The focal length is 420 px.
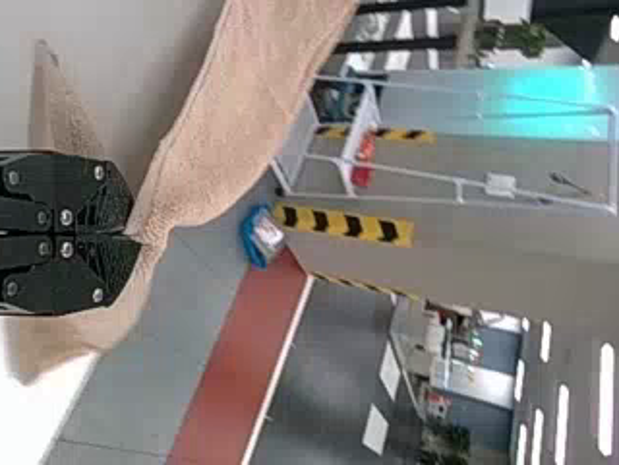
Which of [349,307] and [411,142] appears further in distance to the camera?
[349,307]

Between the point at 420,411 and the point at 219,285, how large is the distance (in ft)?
38.984

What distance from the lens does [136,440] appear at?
167.8 centimetres

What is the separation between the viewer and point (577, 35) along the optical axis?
186.3 centimetres

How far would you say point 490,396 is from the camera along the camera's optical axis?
13042 mm

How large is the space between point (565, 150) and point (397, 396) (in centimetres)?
684.3

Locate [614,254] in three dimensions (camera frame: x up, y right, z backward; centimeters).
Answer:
(-9.2, 125.0, -180.7)

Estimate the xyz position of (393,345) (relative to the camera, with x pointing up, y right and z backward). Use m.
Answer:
(-1.853, 1.357, -6.978)

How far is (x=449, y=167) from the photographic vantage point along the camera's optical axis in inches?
89.13

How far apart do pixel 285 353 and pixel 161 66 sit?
2.695 meters

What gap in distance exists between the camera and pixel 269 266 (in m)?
2.543

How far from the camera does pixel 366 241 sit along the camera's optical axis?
228.6 centimetres

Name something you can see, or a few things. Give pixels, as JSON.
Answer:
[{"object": "towel", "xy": [223, 124]}]

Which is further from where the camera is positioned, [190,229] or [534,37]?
[534,37]

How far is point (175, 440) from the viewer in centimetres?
192.0

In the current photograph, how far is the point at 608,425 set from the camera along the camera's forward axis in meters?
4.720

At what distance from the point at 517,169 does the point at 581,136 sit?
0.366 m

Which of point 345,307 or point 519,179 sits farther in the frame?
point 345,307
